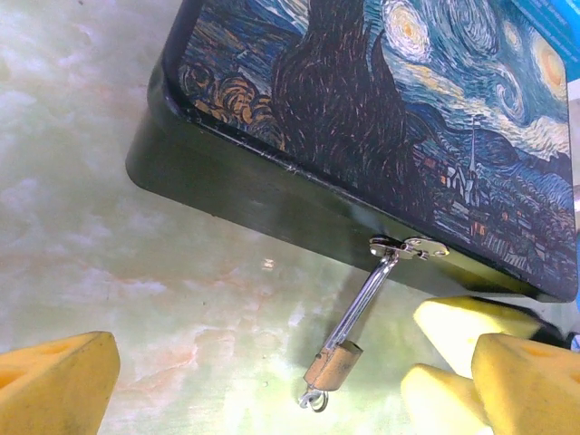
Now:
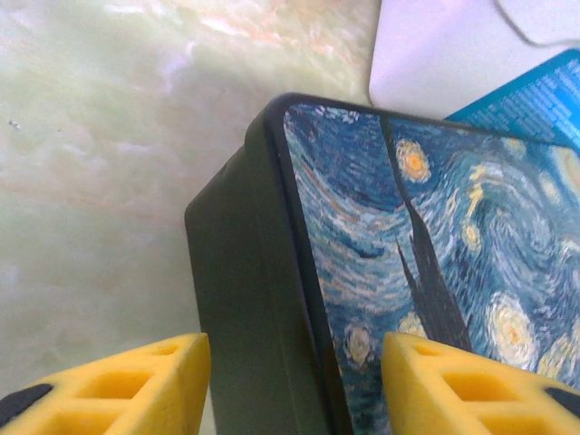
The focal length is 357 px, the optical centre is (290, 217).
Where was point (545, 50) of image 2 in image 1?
out of view
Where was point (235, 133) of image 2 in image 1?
out of view
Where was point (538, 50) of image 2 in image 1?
out of view
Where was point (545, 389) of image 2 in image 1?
on the gripper
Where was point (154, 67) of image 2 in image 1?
out of view
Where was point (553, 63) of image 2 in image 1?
out of view
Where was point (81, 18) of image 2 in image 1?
out of view
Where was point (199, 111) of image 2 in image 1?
out of view
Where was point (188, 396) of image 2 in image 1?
on the gripper
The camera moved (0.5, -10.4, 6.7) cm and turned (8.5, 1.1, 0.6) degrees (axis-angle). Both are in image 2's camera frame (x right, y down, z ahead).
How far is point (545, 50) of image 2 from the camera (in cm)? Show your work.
Same point in image 1: out of view, so can't triangulate
Estimated depth ~ 19.1 cm
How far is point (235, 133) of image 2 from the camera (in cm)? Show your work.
Same point in image 1: out of view, so can't triangulate
Estimated depth ~ 19.5 cm
